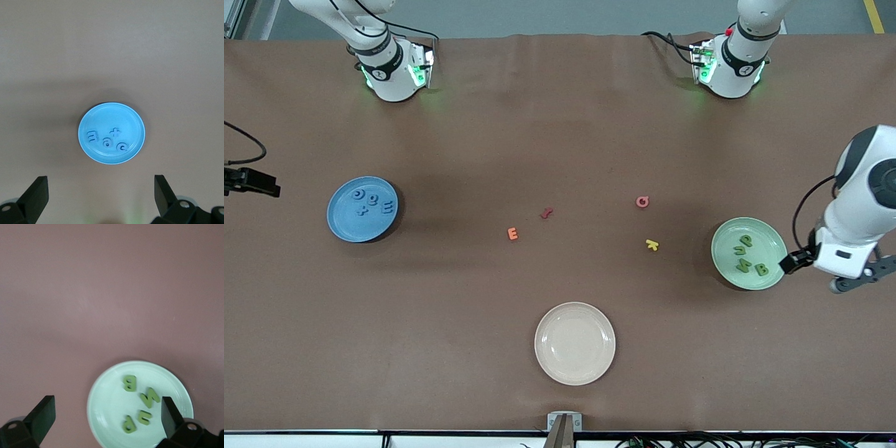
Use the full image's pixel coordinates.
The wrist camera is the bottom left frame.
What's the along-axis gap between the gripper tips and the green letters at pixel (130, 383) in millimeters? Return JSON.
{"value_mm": 195}
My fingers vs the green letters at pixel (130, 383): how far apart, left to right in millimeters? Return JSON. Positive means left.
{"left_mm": -32}
